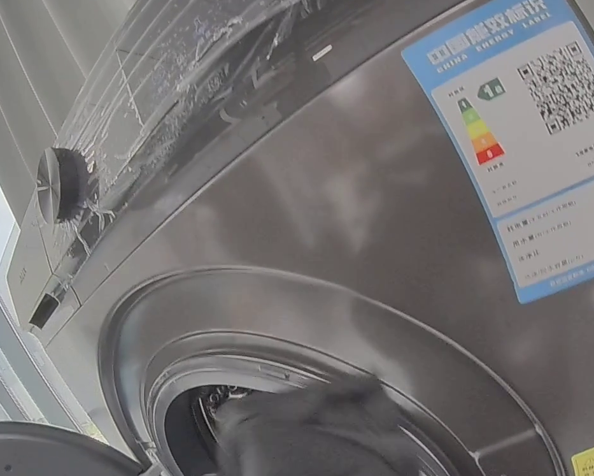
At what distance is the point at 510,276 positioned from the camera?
4.76 inches

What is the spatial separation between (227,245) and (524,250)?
0.448 ft

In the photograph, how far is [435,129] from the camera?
0.12m

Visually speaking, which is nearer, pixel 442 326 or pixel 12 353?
pixel 442 326

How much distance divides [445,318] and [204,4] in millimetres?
178

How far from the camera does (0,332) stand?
178.0cm

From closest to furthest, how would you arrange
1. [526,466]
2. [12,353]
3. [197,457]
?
[526,466], [197,457], [12,353]

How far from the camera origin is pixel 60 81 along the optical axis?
2.415ft

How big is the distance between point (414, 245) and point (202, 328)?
15.2 cm

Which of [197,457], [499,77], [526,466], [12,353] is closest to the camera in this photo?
[499,77]

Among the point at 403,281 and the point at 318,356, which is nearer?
the point at 403,281

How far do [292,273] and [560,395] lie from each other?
0.465 feet

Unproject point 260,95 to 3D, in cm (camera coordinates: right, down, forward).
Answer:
(-1.5, -6.3, 14.3)

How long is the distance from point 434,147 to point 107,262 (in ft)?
0.72

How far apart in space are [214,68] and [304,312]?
0.13 metres

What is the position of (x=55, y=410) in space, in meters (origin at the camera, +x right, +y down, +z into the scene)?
(-1.765, 1.195, 1.814)

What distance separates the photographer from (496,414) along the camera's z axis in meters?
0.14

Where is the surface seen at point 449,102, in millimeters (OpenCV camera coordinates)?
(56, -51, 116)

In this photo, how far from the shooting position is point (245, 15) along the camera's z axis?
12.7cm

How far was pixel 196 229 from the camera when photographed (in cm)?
17.8

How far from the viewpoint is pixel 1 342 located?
176.4 centimetres

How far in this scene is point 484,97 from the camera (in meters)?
0.11

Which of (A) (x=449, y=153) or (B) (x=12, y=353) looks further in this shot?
(B) (x=12, y=353)
